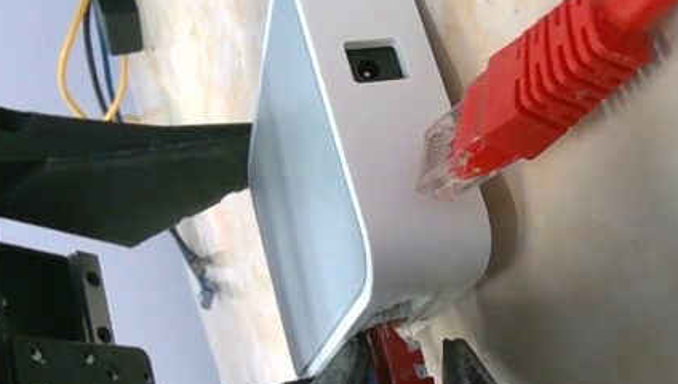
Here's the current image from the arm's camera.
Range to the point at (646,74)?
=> 84 millimeters.
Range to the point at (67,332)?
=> 229 millimeters.
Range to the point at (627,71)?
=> 82 millimeters.
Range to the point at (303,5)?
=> 129 millimeters.
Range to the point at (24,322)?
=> 222 millimeters.
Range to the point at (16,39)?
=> 845 millimeters.
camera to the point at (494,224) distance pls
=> 128 millimeters, roughly.
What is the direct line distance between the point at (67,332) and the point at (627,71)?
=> I'd say 200 millimeters.
